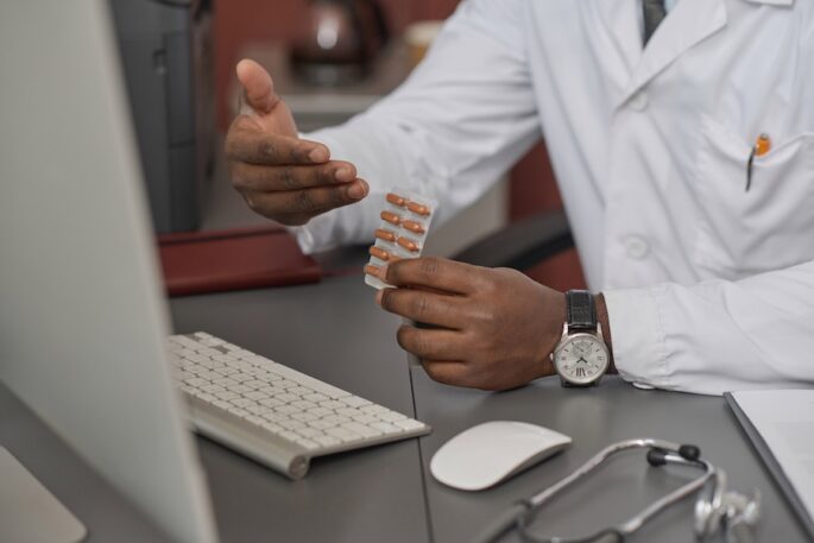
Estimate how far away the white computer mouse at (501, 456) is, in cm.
82.6
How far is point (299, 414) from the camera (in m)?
0.890
